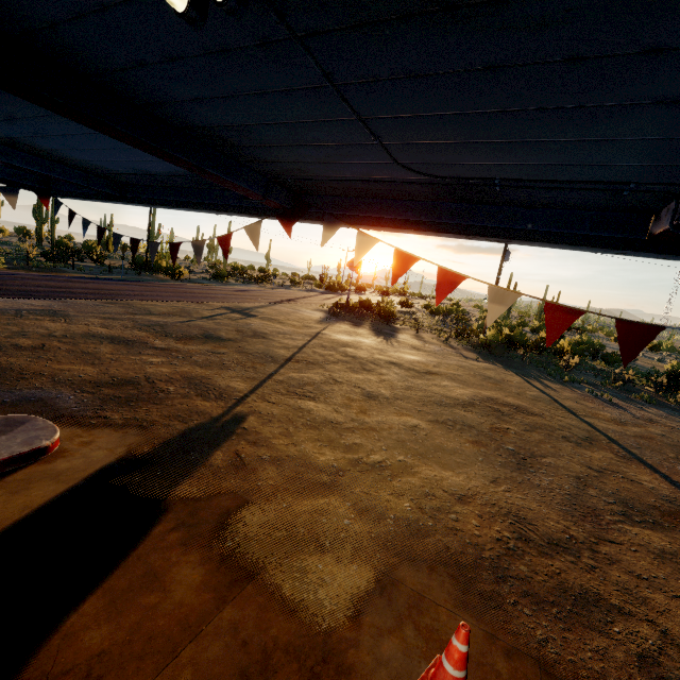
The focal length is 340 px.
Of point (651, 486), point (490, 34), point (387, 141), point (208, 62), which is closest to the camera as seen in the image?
point (490, 34)

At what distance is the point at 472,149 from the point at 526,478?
7259mm

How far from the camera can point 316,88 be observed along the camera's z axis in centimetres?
175

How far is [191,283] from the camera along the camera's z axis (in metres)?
31.4

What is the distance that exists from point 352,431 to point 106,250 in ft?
203

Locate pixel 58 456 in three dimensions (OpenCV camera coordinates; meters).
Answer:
(-4.31, 1.79, 5.22)

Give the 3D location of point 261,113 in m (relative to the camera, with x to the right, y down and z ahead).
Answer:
(-0.49, -1.43, 2.14)

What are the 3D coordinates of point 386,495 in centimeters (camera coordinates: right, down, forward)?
(78, 263, 573)

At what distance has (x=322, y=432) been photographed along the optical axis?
7.61 metres

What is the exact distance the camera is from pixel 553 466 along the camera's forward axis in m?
7.92

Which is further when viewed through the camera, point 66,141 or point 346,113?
point 66,141

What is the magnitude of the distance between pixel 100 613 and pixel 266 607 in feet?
4.98

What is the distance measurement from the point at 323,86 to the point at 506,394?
1387cm

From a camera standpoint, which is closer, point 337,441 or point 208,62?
point 208,62

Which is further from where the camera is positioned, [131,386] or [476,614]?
[131,386]

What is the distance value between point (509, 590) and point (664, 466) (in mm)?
8155

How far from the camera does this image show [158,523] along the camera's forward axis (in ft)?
14.1

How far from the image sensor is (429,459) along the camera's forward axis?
7.29m

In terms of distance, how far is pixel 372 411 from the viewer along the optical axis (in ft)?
30.7

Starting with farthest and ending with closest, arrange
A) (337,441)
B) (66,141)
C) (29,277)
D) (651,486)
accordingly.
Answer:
(29,277) → (651,486) → (337,441) → (66,141)

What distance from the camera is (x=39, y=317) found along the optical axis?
11.4 m

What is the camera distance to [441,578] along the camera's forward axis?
4230 millimetres

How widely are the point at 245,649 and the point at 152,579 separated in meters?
1.24
